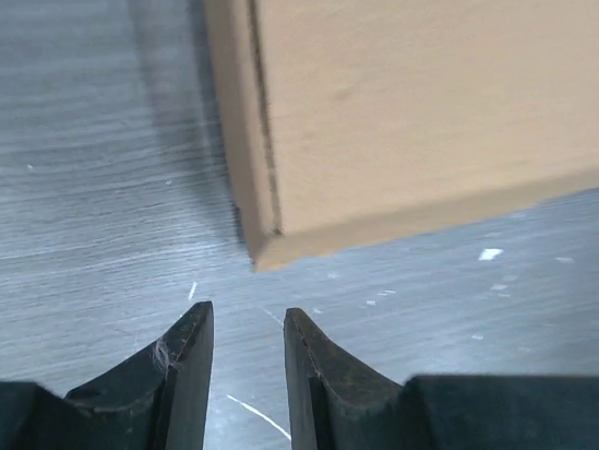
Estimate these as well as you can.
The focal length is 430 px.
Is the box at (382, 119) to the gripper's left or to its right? Right
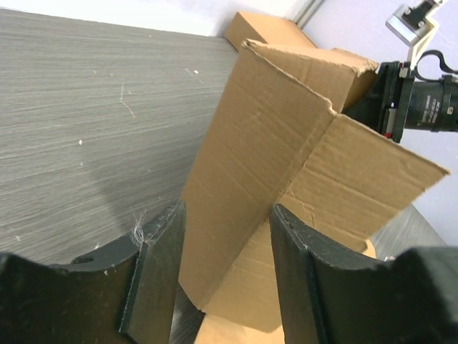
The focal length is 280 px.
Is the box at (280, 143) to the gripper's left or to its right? Right
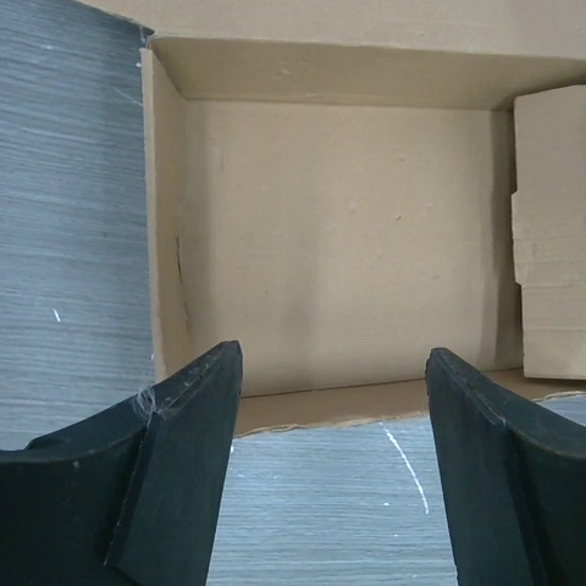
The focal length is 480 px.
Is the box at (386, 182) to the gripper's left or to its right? Right
